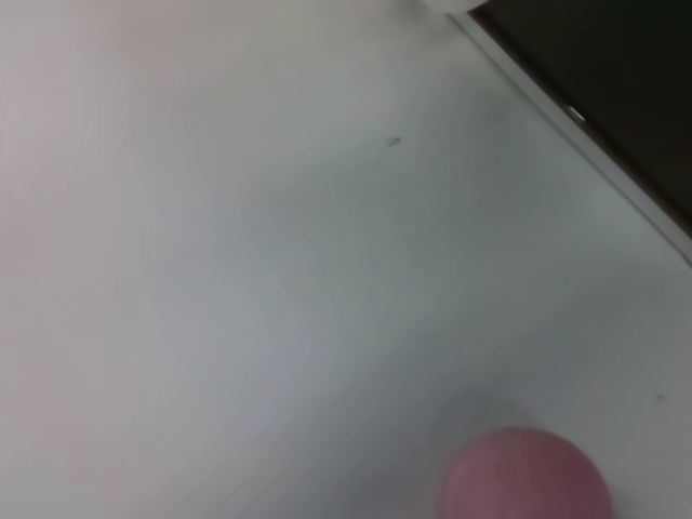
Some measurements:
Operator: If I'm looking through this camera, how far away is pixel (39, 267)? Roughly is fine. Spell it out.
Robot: Two hundred forty-eight millimetres
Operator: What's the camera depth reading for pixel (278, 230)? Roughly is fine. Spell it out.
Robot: Two hundred forty-eight millimetres
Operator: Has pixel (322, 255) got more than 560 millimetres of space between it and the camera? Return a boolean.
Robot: False
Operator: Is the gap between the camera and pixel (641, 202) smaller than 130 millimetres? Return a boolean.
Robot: False
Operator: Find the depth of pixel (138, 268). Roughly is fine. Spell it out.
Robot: Two hundred forty-six millimetres
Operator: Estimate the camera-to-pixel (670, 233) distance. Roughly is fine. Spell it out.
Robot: Two hundred thirty-three millimetres
